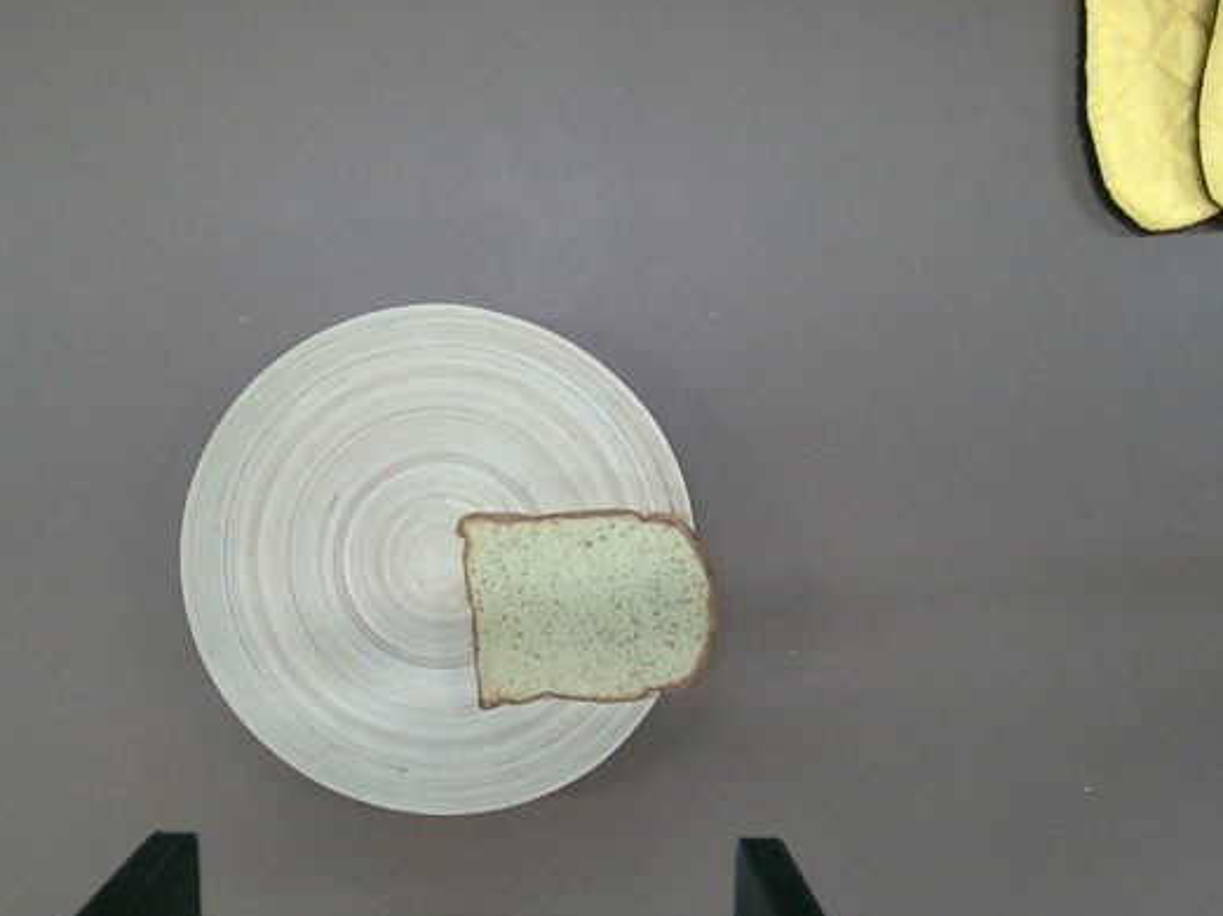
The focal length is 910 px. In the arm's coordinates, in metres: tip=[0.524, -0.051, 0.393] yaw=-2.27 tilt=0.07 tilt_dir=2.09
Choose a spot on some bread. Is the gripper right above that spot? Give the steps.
Bread: at (592, 604)
Going straight down, the gripper lands at: (525, 522)
Gap right in the picture: about 0.038 m
Gap up in the picture: about -0.045 m
Picture right, in the arm's axes = (cos(yaw), sin(yaw)) = (cos(-2.27), sin(-2.27)) = (-0.644, -0.765)
Picture up, in the arm's axes = (-sin(yaw), cos(yaw)) = (0.765, -0.644)
Move = gap right * picture right + gap up * picture up = 0.038 * (-0.644, -0.765) + (-0.045) * (0.765, -0.644) = (-0.059, 0.000) m
Goal = tip + move = (0.524, -0.051) + (-0.059, 0.000) = (0.465, -0.051) m
Length of the move = sqrt((-0.059)^2 + 0.000^2) = 0.059 m
Lined up (within 0.02 m)? 0.059 >= 0.02, so no
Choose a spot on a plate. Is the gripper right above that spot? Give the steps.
Plate: at (419, 416)
Going straight down, the gripper lands at: (525, 522)
Gap right in the picture: about -0.062 m
Gap up in the picture: about 0.061 m
Picture right, in the arm's axes = (cos(yaw), sin(yaw)) = (cos(-2.27), sin(-2.27)) = (-0.644, -0.765)
Picture up, in the arm's axes = (-sin(yaw), cos(yaw)) = (0.765, -0.644)
Move = gap right * picture right + gap up * picture up = -0.062 * (-0.644, -0.765) + 0.061 * (0.765, -0.644) = (0.087, 0.008) m
Goal = tip + move = (0.524, -0.051) + (0.087, 0.008) = (0.611, -0.043) m
Length of the move = sqrt(0.087^2 + 0.008^2) = 0.087 m
Lined up (within 0.02 m)? 0.087 >= 0.02, so no
